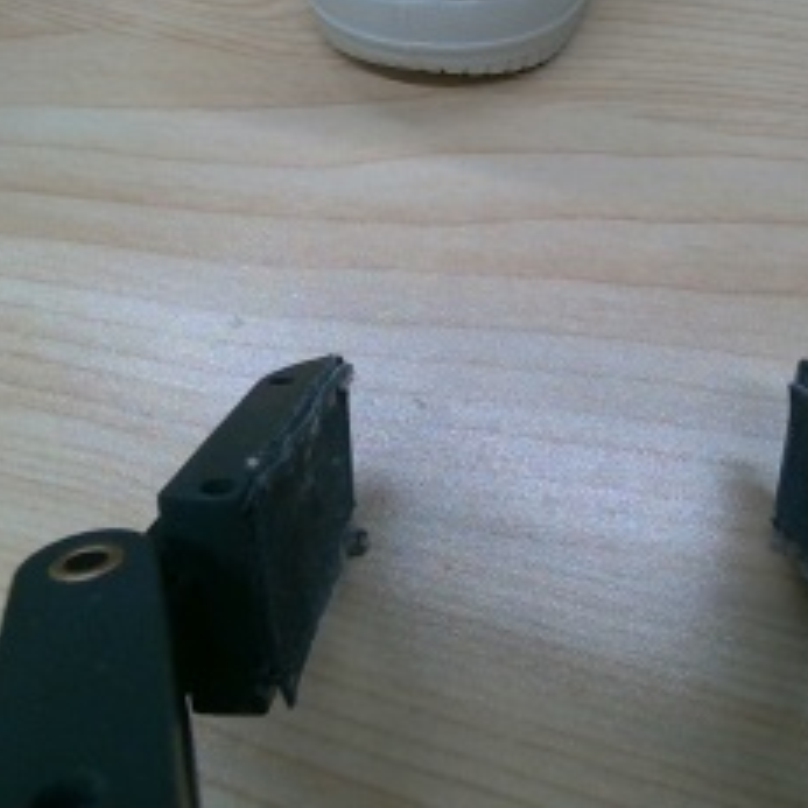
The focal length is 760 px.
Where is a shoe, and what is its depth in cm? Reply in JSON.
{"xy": [473, 22], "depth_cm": 13.5}
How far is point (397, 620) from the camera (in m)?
0.099
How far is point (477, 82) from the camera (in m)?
0.149
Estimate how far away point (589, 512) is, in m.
0.107
